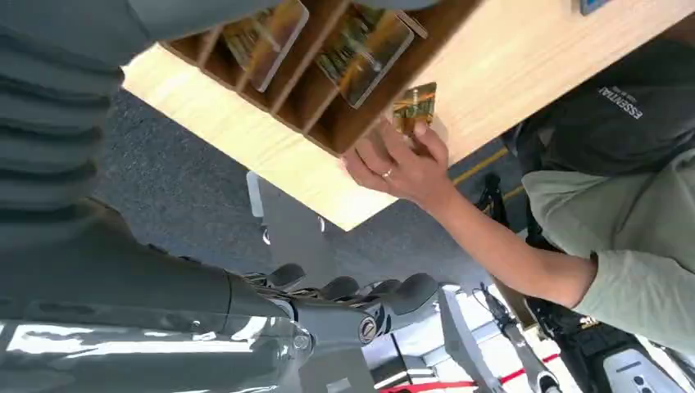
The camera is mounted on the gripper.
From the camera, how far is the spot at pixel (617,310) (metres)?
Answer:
Around 0.479 m
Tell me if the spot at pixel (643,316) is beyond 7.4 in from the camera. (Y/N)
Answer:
Y
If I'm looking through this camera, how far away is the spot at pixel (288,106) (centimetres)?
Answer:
Around 26.4 cm
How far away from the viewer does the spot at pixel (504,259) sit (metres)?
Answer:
Around 0.496 m
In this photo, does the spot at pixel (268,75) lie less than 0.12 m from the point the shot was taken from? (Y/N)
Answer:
N
